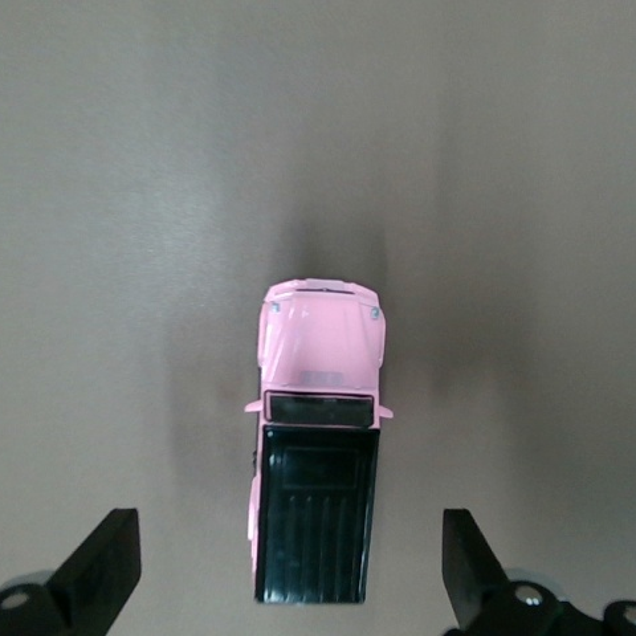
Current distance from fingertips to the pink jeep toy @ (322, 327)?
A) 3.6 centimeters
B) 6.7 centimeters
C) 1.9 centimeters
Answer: B) 6.7 centimeters
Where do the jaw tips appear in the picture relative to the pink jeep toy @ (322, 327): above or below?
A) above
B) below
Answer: B) below
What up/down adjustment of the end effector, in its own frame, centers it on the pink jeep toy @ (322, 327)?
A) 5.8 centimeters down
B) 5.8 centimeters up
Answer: B) 5.8 centimeters up
